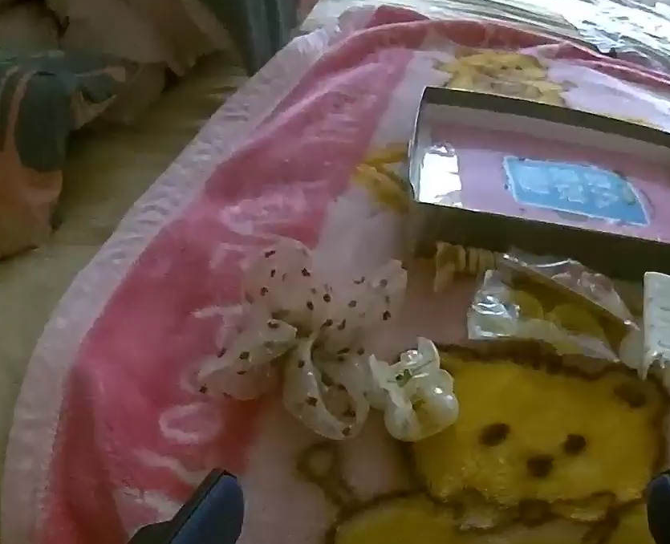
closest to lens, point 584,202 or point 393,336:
point 393,336
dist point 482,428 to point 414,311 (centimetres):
8.7
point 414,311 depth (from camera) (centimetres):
28.1
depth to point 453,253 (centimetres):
29.8
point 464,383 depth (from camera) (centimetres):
23.6
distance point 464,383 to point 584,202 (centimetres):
22.7
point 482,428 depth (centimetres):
21.3
